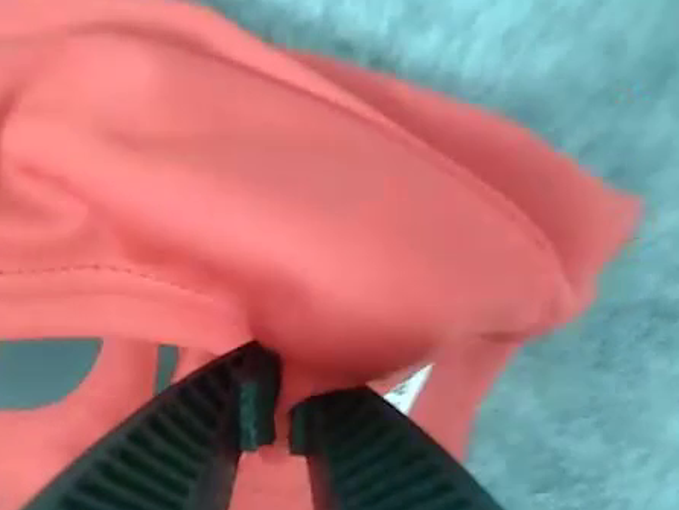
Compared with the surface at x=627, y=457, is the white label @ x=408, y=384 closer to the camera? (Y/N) Y
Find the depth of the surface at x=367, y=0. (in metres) That's 0.139 metres.
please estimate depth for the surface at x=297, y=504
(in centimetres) That's 14.8 centimetres.
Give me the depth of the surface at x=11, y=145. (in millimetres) The camera is 125 millimetres from the surface at x=11, y=145.
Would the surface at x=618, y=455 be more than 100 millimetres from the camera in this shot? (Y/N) Y
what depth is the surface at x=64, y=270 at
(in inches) 5.3 inches from the camera.
